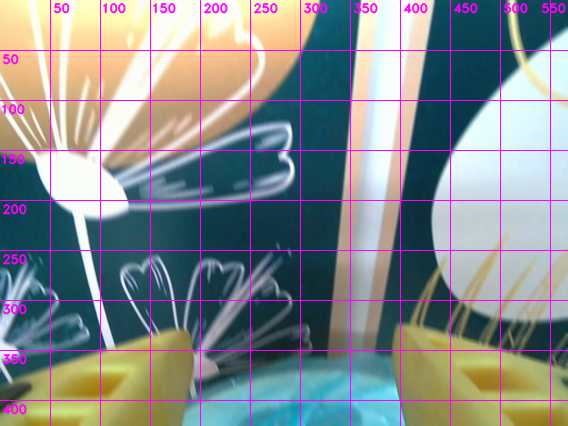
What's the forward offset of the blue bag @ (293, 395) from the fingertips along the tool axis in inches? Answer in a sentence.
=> In the gripper's forward direction, the gap from the tips to the blue bag @ (293, 395) measures 3.5 inches.
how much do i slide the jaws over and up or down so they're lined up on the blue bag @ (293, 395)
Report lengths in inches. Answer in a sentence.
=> The gripper is lined up with the blue bag @ (293, 395) once it moves 0.2 inches to the right and 5.5 inches down.
